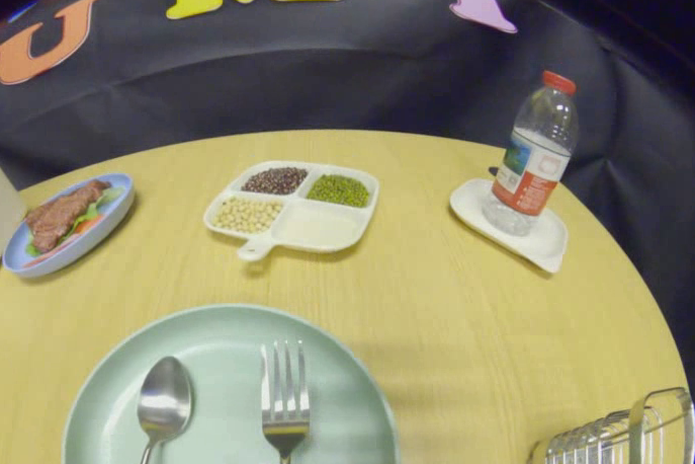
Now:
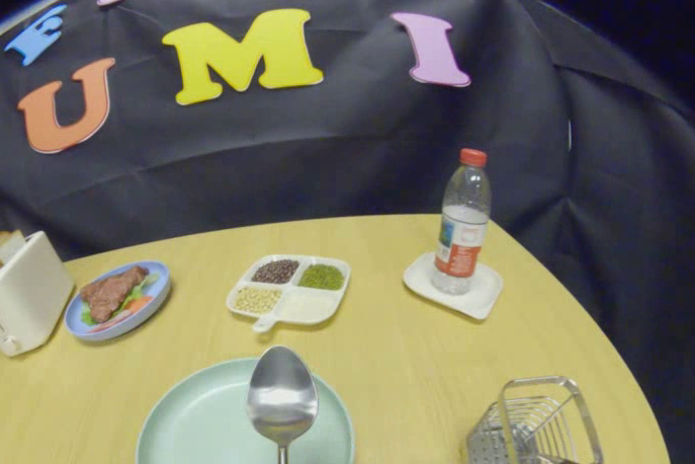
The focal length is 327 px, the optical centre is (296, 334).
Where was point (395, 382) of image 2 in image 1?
[450, 350]
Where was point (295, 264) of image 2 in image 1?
[303, 173]
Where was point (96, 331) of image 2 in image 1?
[37, 263]
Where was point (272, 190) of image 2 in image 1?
[275, 99]
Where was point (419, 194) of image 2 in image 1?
[450, 122]
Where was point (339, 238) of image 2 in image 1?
[360, 150]
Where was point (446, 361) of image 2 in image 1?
[514, 324]
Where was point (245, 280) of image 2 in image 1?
[232, 189]
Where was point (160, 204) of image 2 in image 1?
[138, 116]
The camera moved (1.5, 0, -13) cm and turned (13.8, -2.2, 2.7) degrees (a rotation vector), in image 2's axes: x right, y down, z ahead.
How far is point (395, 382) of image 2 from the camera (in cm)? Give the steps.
In image 1: (450, 350)
Lens distortion: too large to triangulate
Depth ≈ 32.9 cm
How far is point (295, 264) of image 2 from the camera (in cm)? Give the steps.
In image 1: (303, 173)
Lens distortion: too large to triangulate
Depth ≈ 50.8 cm
